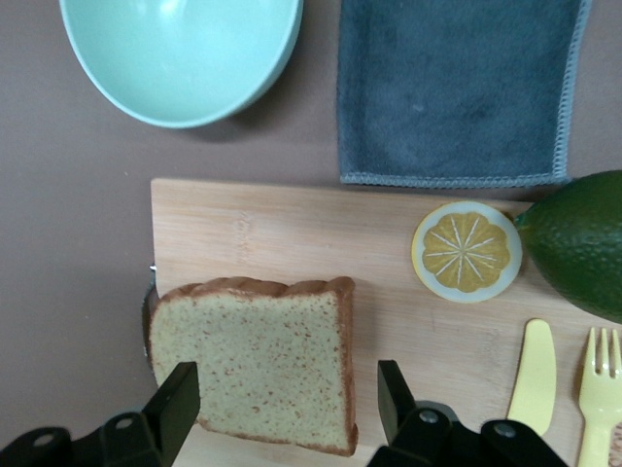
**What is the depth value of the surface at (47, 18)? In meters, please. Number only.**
0.265

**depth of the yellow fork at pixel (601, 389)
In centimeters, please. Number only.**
20.4

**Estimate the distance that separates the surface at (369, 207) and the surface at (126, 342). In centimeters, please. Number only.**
23.0

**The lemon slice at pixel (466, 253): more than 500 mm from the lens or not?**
No.

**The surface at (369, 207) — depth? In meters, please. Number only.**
0.222

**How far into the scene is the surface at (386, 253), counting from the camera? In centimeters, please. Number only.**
22.6

